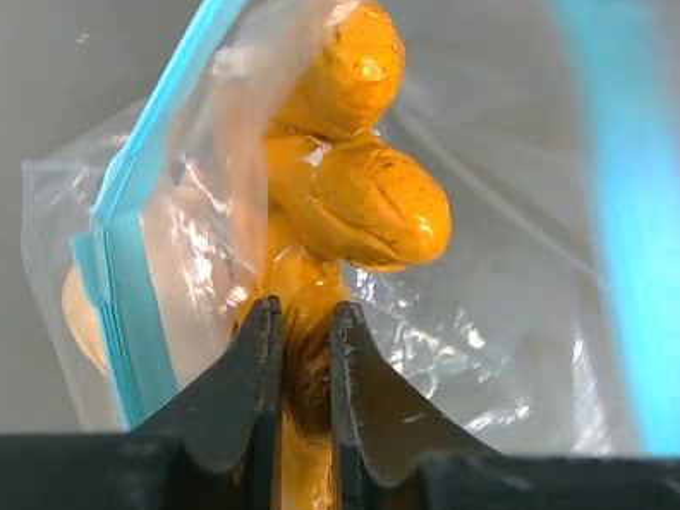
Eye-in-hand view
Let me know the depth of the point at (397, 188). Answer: 0.119 m
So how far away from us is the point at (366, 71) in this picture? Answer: 0.118 m
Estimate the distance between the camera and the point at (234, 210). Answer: 0.134 m
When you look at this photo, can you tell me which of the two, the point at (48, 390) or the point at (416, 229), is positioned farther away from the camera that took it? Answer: the point at (48, 390)
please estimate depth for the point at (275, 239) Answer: 0.135 m
